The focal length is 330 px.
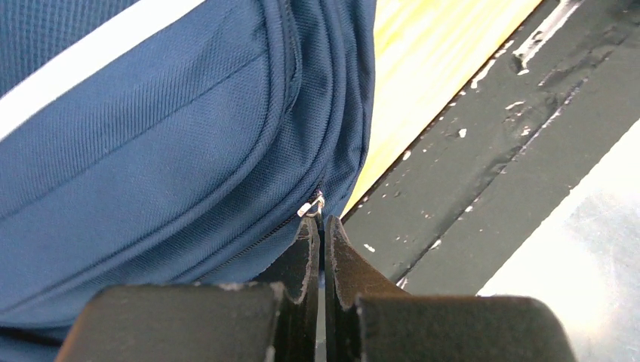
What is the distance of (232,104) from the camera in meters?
0.16

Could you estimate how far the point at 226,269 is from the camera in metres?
0.20

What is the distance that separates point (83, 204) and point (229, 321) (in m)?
0.18

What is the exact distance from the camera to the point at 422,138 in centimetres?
23.0

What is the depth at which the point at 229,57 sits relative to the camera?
0.16m

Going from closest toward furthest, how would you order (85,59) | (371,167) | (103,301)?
(103,301) → (85,59) → (371,167)

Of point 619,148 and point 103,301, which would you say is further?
point 619,148

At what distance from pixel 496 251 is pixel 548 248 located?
0.144 ft

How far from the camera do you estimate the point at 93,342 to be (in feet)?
0.10

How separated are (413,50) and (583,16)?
12.8 cm

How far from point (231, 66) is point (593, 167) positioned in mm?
269

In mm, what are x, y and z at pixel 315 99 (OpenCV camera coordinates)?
(-6, -43, 165)

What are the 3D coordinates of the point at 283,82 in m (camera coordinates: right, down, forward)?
(-0.020, -0.049, 0.156)

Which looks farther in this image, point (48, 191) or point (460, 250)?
point (460, 250)

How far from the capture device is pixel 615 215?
0.835ft

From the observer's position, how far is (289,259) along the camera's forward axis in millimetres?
93

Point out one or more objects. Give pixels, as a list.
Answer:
- metal zipper slider (311, 207)

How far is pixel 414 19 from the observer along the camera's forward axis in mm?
218
